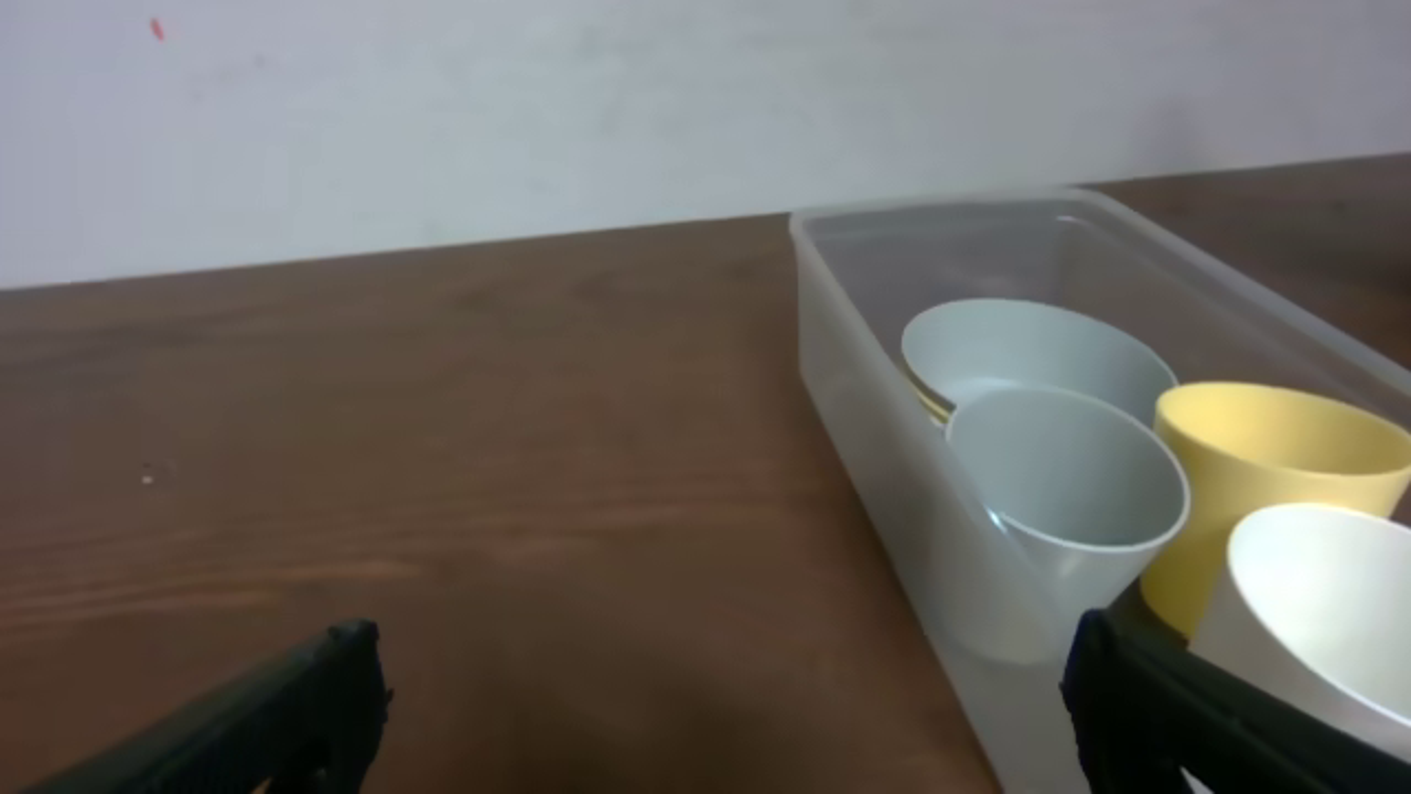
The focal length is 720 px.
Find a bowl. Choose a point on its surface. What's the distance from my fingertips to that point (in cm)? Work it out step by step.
Where the fingertips would meet: at (703, 652), depth ≈ 9.5 cm
Bowl: at (1037, 351), depth ≈ 37.1 cm
Ahead = object depth - fingertip depth = 37.1 - 9.5 = 27.6 cm
Right of the fingertips ≈ 17.1 cm
Down from the fingertips ≈ -5.8 cm
Straight-line distance = sqrt(ahead^2 + right^2 + down^2) = sqrt(27.6^2 + 17.1^2 + (-5.8)^2) = 33.0 cm
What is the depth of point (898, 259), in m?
0.40
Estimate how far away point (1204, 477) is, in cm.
23.9
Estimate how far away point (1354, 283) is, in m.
0.52
